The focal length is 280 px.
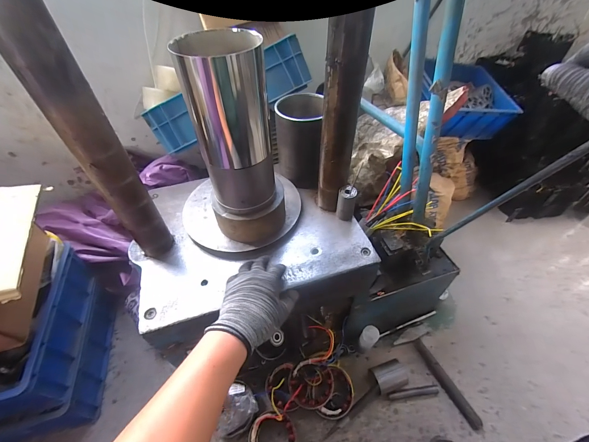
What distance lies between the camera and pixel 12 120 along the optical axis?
776 mm

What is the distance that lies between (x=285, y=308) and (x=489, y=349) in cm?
79.8

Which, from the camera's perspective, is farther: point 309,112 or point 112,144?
point 309,112

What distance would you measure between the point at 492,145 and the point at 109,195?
1406 millimetres

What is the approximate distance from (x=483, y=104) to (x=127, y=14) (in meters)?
1.28

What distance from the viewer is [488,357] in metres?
0.84

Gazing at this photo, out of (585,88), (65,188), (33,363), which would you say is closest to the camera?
(585,88)

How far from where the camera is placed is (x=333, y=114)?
0.48 m

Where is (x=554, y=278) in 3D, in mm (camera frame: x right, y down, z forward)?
(966, 212, 1025)

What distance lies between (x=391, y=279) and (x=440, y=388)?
36.1cm

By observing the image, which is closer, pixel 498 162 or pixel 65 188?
pixel 65 188

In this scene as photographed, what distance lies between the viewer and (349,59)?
1.370ft

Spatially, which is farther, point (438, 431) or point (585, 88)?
point (438, 431)

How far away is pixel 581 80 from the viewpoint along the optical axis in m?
0.28

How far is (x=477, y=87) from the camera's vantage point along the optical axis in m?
1.20

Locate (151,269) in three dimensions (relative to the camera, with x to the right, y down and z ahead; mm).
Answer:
(-283, 96, 547)

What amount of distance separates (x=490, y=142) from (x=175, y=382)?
1.42 m

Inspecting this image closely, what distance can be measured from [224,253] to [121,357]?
1.956ft

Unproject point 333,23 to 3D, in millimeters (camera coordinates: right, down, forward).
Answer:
(55, -277, 388)

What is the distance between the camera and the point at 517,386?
782 millimetres

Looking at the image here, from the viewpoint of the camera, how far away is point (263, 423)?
0.73m

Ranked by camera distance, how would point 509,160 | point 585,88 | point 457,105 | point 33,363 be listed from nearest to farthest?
point 585,88
point 33,363
point 457,105
point 509,160

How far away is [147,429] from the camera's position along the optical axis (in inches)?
10.83
